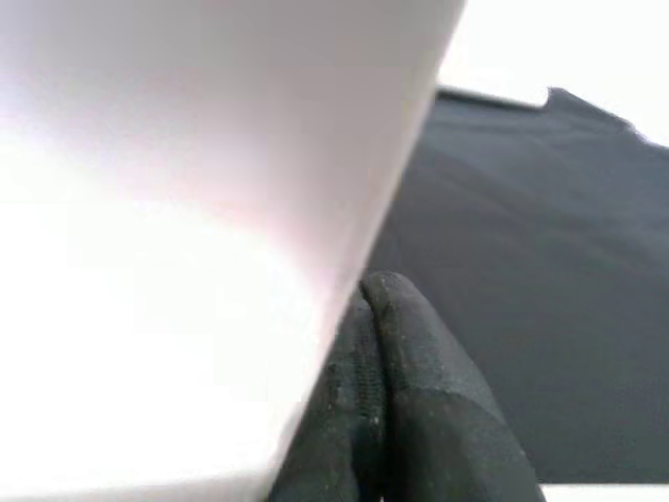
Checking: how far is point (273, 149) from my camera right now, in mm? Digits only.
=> 64
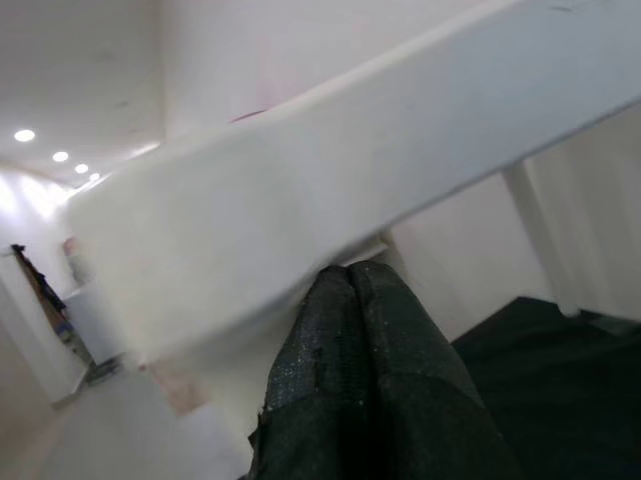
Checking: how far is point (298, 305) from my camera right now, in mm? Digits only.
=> 84
